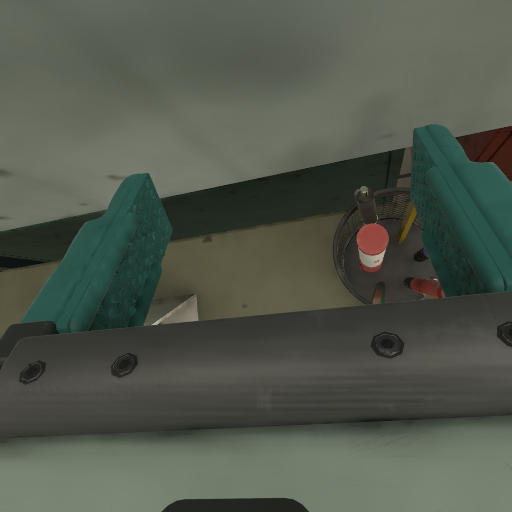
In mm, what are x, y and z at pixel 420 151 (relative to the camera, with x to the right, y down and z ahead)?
(53, -34, 128)

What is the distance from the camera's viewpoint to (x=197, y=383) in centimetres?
6.2

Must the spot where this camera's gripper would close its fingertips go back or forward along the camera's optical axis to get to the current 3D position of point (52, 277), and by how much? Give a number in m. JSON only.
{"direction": "back", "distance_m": 0.042}

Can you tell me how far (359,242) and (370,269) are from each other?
102 mm

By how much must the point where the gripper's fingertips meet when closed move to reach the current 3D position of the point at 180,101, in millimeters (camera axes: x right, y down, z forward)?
(-46, -48, 43)

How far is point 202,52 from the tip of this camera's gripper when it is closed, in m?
0.064

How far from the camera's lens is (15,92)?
17.2 centimetres

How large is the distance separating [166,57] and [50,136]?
9.2 centimetres

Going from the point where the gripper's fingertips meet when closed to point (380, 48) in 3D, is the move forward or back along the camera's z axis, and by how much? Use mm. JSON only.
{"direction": "forward", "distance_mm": 20}

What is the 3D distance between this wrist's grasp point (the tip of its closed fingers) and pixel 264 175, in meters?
0.163

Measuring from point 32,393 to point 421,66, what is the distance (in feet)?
0.662

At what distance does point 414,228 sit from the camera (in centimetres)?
34.4

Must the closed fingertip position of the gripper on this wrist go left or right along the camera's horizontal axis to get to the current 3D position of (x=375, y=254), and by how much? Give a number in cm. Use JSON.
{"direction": "right", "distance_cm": 5.8}

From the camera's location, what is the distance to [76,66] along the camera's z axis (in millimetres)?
160

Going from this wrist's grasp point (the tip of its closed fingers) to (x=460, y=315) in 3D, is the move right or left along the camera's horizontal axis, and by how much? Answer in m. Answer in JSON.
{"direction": "right", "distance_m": 0.023}

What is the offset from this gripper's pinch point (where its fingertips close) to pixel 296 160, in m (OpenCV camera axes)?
(0.020, -0.042, 0.136)

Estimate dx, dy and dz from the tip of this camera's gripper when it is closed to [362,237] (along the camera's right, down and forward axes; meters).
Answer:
(0.050, 0.017, 0.071)

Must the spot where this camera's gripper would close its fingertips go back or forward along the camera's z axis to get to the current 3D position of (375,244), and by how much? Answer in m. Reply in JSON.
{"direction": "forward", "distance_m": 0.069}

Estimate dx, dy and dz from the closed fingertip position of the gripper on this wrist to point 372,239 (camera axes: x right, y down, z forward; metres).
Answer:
(0.056, 0.018, 0.070)

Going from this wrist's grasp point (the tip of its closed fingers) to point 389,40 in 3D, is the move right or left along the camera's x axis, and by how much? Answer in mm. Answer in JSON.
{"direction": "right", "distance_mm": 47}
